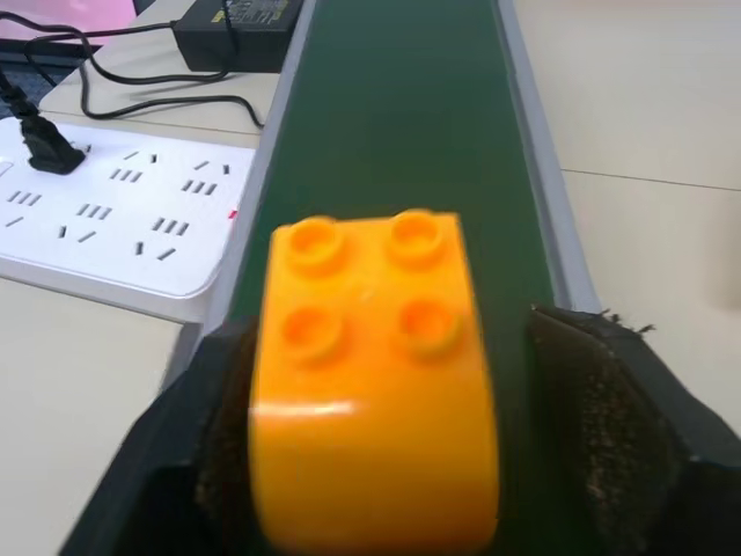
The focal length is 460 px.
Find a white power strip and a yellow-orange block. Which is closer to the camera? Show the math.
White power strip: at (117, 220), depth ≈ 20.7 cm
Yellow-orange block: at (371, 394), depth ≈ 6.7 cm
Compare the depths: 6.7 < 20.7
Closer: yellow-orange block
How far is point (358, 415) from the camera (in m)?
0.066
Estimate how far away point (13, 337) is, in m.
0.192
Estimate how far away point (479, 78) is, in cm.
17.9
